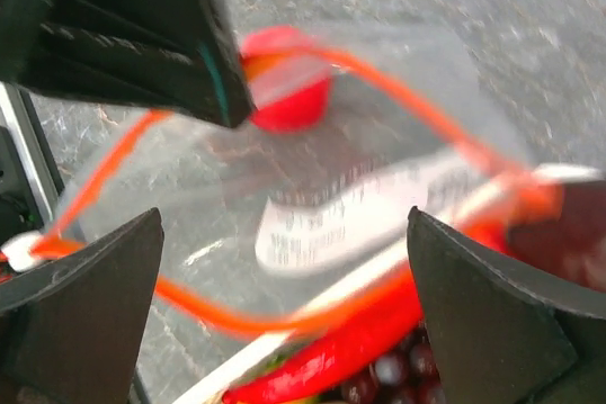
The Euclidean distance from the gripper fingertips to the red fruit near column 361, row 388 is 6.5 inches.
The arm's lateral step to align the jaws with the red chili near column 338, row 355 is 1.2 inches right.
